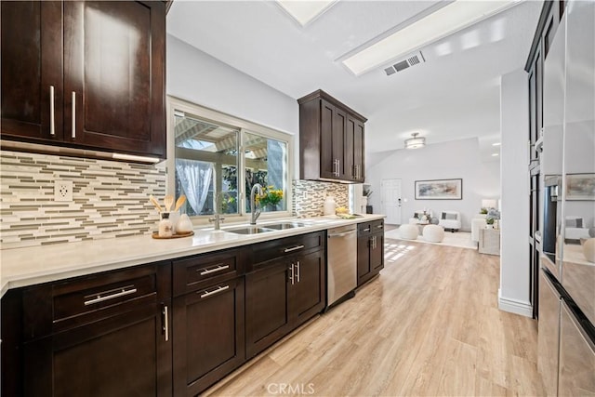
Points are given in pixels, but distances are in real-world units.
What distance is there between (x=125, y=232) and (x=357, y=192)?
12.1 ft

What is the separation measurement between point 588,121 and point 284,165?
2.54 m

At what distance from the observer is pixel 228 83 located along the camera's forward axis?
7.22 ft

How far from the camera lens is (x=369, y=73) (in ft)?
7.88

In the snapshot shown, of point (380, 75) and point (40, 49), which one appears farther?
point (380, 75)

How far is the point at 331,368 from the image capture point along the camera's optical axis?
1569 mm

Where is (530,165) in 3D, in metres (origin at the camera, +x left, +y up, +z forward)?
(-2.27, 0.33, 2.19)

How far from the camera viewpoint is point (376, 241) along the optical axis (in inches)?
126

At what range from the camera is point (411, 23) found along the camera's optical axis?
5.52 ft

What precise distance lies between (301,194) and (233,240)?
1.77m

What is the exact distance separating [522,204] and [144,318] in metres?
3.30

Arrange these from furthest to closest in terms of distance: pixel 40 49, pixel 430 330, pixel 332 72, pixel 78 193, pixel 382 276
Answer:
pixel 382 276, pixel 332 72, pixel 430 330, pixel 78 193, pixel 40 49

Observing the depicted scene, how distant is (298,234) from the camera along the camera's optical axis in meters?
1.94

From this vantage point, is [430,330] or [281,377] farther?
[430,330]

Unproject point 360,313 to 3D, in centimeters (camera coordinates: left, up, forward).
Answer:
(-64, -118, 230)

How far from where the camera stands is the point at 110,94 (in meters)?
1.24

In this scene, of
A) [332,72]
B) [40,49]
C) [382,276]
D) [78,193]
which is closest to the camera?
[40,49]

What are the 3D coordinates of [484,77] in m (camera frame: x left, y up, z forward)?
(-2.11, 1.36, 2.53)

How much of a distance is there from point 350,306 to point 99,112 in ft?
8.70

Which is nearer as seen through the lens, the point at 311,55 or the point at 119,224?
the point at 119,224

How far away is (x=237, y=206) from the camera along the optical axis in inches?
94.2

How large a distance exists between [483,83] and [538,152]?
137 centimetres

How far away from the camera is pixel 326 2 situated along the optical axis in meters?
1.54
